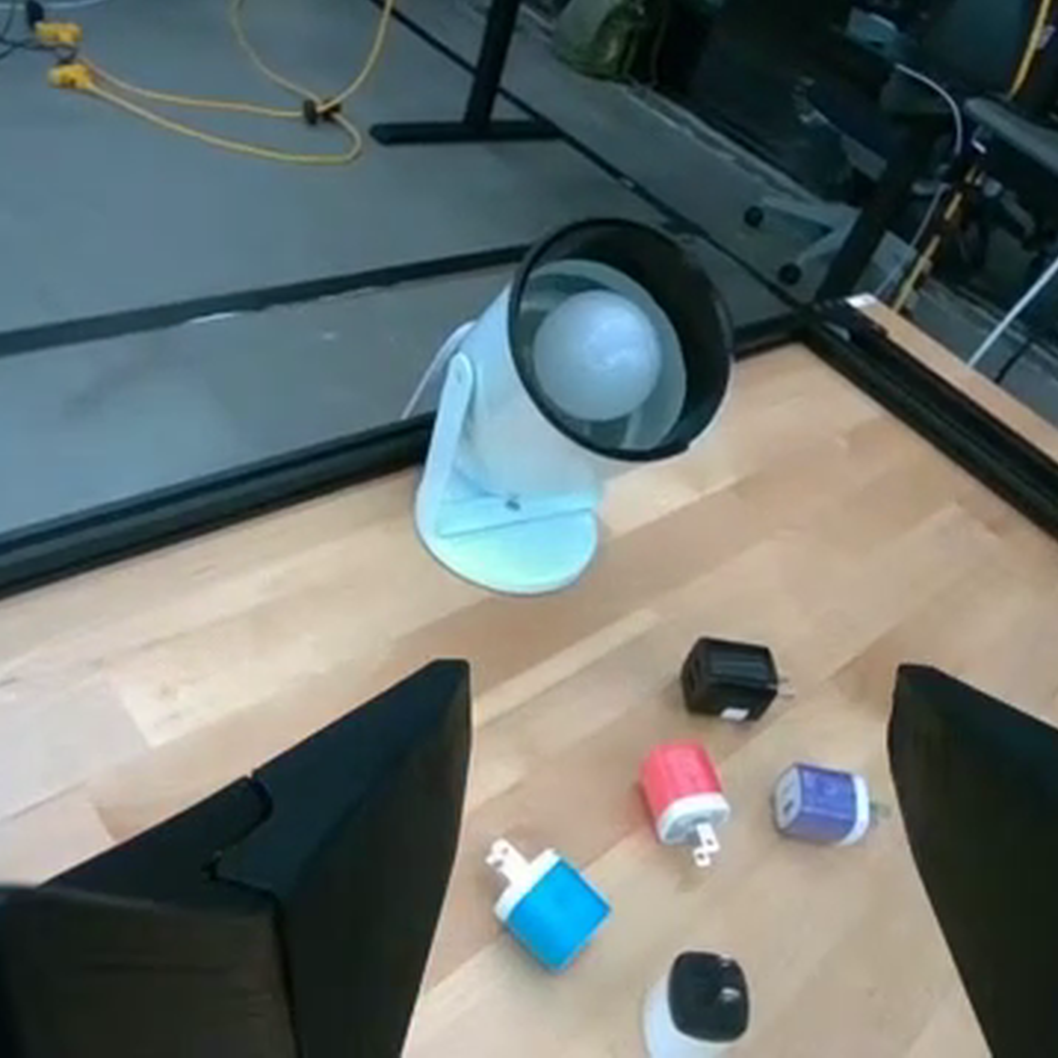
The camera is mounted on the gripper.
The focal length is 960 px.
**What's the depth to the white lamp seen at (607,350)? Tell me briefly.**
That's 43.1 cm.

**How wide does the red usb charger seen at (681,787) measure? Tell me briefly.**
About 3.4 cm, judging by the image.

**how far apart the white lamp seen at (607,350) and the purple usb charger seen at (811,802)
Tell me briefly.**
Around 22.9 cm.

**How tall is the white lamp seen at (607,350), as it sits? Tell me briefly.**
It stands 17.9 cm high.

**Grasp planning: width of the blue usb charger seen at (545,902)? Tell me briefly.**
I'd estimate 3.2 cm.

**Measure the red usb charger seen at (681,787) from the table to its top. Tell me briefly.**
Its top is 3.2 cm up.

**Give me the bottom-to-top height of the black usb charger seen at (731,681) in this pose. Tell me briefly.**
It stands 3.4 cm high.

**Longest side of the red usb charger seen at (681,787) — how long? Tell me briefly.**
I make the red usb charger seen at (681,787) about 5.4 cm.

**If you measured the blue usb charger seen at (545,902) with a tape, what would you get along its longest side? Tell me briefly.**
Approximately 5.2 cm.

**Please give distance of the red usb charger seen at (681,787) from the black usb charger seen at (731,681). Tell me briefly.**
7.5 cm

